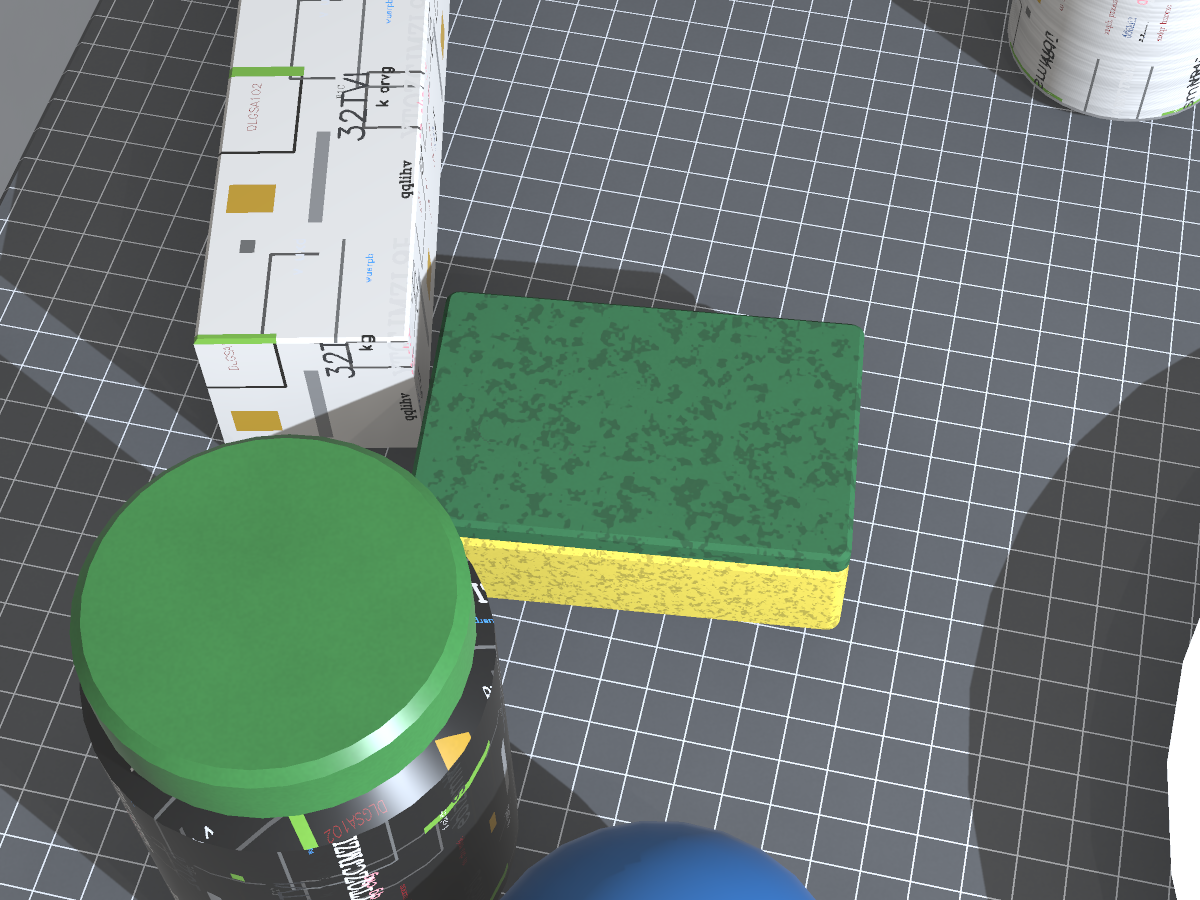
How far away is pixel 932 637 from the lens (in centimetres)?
41.3

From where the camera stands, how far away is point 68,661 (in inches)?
16.29

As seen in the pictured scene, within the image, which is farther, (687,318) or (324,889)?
(687,318)

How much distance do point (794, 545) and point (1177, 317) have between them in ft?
0.400

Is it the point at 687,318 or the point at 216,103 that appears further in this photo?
the point at 216,103

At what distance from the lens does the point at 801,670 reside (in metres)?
0.410

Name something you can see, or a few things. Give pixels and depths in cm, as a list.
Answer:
- jar [297,680]: 30.3 cm

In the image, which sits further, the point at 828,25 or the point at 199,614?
the point at 828,25

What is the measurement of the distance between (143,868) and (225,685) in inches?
4.04

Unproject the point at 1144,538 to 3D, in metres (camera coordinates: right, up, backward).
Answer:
(0.113, -0.018, -0.425)

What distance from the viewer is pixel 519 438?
1.327 ft

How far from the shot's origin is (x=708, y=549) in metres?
0.391

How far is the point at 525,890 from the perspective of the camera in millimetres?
330

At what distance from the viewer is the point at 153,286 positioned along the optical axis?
465mm

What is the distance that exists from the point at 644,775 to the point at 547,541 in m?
0.049

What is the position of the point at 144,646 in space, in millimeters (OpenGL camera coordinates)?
(-68, -29, -307)

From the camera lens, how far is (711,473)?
1.309 ft

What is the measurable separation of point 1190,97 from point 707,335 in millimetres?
144
